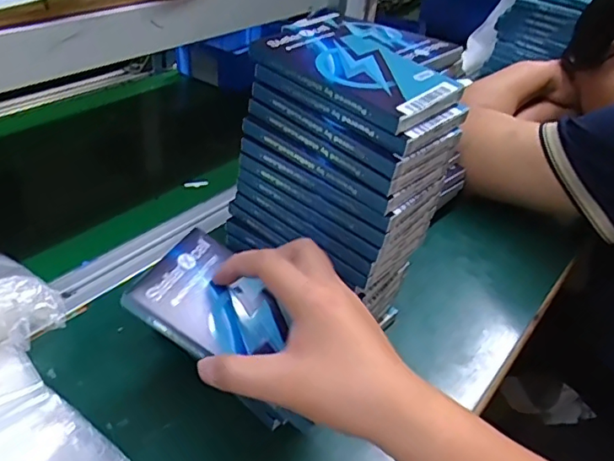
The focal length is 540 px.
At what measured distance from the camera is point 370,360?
0.944ft

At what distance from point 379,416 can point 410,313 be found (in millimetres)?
225

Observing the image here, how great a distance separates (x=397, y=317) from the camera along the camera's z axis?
48.4 centimetres

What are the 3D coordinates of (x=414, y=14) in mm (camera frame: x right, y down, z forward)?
(247, -495, 1248)

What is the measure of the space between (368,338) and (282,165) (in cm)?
15.1

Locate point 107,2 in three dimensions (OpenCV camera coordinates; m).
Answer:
(-0.145, -0.166, 0.396)

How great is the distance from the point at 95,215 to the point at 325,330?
76.5 centimetres

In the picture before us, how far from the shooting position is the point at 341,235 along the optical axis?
0.38 m

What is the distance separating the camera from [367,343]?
0.969 ft

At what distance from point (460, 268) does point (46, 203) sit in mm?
685

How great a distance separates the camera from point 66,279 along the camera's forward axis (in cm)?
48.4

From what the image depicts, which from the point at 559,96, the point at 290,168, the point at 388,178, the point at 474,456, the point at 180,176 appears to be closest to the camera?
the point at 474,456

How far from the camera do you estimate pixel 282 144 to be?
38.9 centimetres

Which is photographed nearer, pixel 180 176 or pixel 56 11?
pixel 56 11

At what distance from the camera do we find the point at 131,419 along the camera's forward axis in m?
0.38

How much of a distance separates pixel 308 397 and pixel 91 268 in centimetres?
28.8

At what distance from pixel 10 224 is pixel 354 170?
2.395ft

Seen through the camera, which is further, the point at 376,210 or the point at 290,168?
the point at 290,168

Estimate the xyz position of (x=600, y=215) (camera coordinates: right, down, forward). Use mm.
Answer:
(289, -15, 535)

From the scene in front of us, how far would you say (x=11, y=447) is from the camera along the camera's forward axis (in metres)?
0.34

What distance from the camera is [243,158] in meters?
0.42

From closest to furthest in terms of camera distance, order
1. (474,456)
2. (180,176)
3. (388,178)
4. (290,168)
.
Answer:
(474,456)
(388,178)
(290,168)
(180,176)

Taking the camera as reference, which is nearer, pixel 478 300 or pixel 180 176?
pixel 478 300
